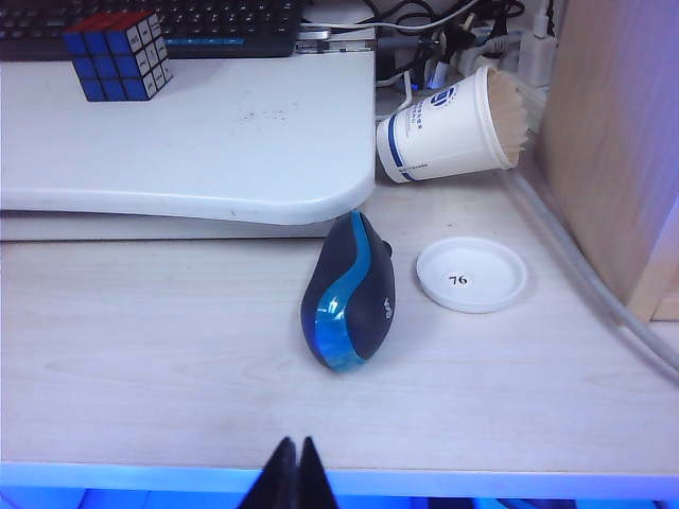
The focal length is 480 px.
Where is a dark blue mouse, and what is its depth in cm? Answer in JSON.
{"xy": [350, 292], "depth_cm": 24.5}
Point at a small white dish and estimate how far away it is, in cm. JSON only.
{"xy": [471, 275], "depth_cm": 31.8}
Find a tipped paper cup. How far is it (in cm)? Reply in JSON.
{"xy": [452, 124], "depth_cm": 34.6}
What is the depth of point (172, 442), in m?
0.24
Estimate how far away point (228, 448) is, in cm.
23.6
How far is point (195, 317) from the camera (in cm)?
30.2
